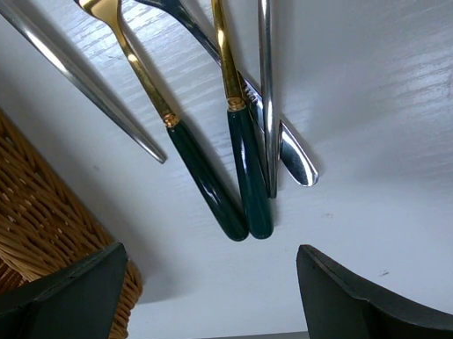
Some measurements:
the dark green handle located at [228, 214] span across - 1.2 cm
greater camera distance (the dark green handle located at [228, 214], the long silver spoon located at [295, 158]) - The dark green handle
